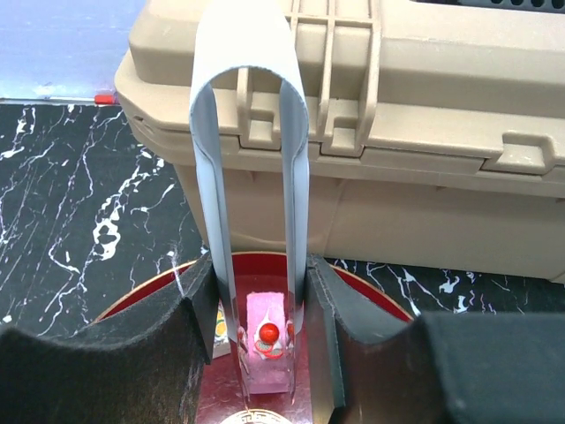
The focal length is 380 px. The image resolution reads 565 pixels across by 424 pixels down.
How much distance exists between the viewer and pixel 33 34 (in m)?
0.411

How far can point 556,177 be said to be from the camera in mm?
185

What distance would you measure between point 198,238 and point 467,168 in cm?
24.1

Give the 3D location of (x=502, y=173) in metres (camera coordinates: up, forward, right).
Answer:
(0.019, 0.188, 0.108)

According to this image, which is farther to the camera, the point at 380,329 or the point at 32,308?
the point at 32,308

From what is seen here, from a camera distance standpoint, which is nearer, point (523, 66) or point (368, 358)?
point (368, 358)

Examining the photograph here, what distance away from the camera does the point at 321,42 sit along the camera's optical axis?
0.165m

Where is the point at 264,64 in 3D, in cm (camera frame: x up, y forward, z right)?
(3.1, 8.1, -0.4)

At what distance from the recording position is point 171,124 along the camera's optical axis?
0.176 metres

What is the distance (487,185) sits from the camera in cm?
19.5

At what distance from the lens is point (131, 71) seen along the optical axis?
188 millimetres

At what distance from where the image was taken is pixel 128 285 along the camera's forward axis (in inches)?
12.77

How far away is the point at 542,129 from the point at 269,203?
15.7 centimetres

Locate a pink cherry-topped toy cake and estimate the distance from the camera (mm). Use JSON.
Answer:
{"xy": [267, 339], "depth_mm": 258}

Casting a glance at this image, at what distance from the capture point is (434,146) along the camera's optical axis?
0.174 meters

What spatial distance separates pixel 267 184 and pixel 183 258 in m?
0.141

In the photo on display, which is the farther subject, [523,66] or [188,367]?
[523,66]

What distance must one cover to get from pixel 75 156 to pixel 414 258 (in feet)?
1.157
